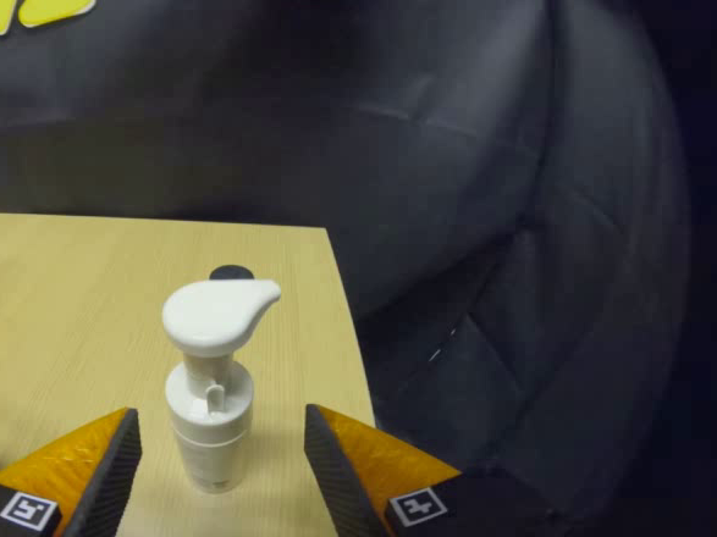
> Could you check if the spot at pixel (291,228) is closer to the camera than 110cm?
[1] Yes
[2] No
1
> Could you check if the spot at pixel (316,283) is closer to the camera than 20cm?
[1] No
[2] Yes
1
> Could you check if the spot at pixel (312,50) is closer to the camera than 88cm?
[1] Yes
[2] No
1
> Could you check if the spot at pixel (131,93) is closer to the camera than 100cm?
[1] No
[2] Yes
2
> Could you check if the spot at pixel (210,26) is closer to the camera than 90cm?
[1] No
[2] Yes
2
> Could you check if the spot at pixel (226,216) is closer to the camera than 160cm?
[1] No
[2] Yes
2
